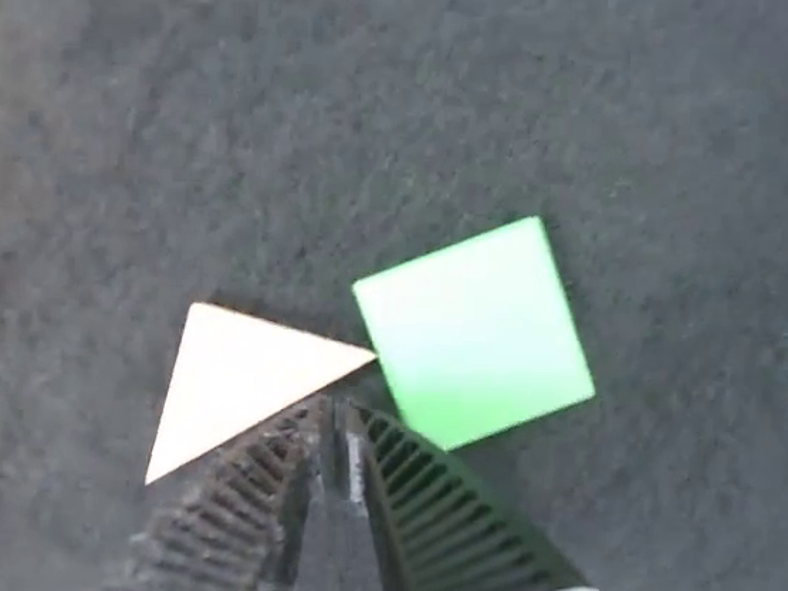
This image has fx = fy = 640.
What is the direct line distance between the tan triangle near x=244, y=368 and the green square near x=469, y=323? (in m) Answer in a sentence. Measured in 3D, the distance from the tan triangle near x=244, y=368 to the green square near x=469, y=323 is 0.043 metres.
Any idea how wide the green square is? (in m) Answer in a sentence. The real width of the green square is roughly 0.036 metres.
